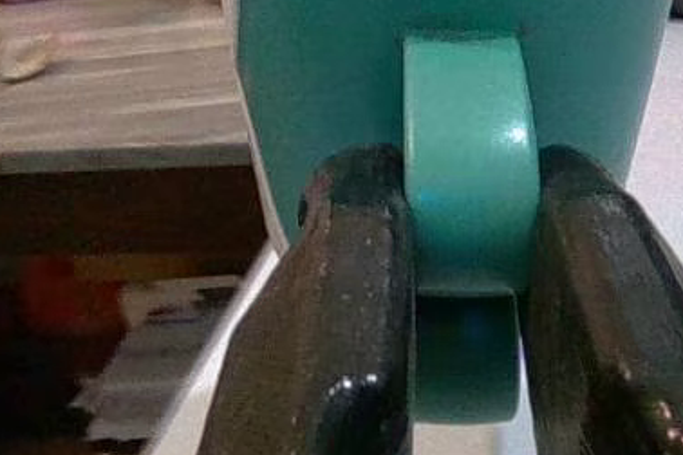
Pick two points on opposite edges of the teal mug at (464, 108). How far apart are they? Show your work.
Actual size ≈ 7.0 cm
Edges: (237, 53), (632, 149)
Size in pixels = √((632 - 237)² + (149 - 53)²) = 406 px
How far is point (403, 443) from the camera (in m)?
0.063
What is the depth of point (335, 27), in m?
0.097
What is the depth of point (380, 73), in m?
0.099
